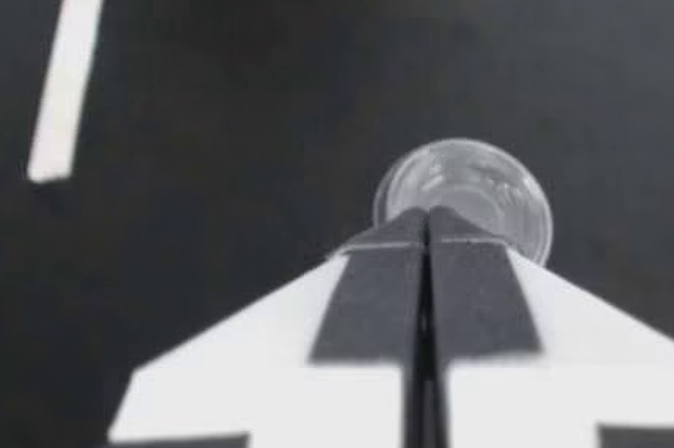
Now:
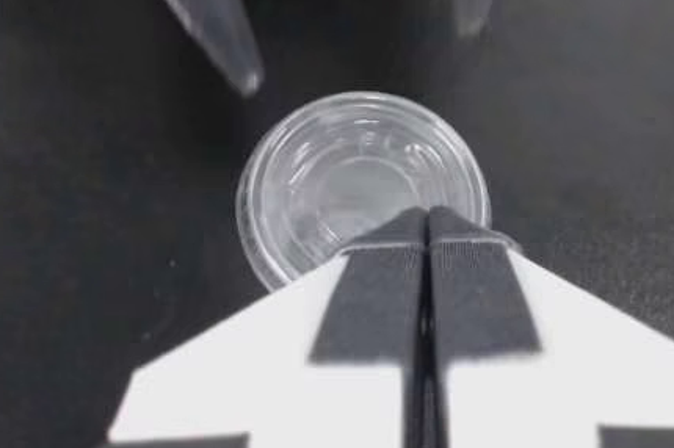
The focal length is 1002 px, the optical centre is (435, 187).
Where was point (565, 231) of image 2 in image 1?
[590, 273]
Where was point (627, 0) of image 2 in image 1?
[654, 114]
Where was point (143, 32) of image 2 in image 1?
[302, 75]
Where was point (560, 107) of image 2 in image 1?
[596, 183]
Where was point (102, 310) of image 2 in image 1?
[252, 271]
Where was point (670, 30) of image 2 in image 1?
out of view
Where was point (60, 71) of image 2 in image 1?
[240, 93]
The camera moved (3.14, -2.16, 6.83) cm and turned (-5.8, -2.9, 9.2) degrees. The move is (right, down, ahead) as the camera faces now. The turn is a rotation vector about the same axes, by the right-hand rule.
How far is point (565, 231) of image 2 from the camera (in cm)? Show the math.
Match in image 1: (590, 273)
Lens distortion: small
Corrected for the turn = (590, 273) rotated by (5.8, 2.9, -9.2) degrees = (646, 142)
Disparity in y = 142 - 231 = -89 px
Pixels from centre = 142 - 187 = -45 px
Depth = (focal length * move down - pixels from centre * move ahead) / disparity = (1002 * (-2.16) - (-45) * 6.83) / (-89) = (-2164.32 - (-307.35)) / (-89) = -1856.97 / (-89) = 20.9 cm
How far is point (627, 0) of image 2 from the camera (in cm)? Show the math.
Match in image 1: (654, 114)
Lens distortion: small
Corrected for the turn = (654, 114) rotated by (5.8, 2.9, -9.2) degrees = (688, -30)
Disparity in x = 688 - 627 = 61 px
Pixels from centre = 688 - 435 = 253 px
Depth = (focal length * move right - pixels from centre * move ahead) / disparity = (1002 * 3.14 - 253 * 6.83) / 61 = (3146.28 - 1727.99) / 61 = 1418.29 / 61 = 23.3 cm
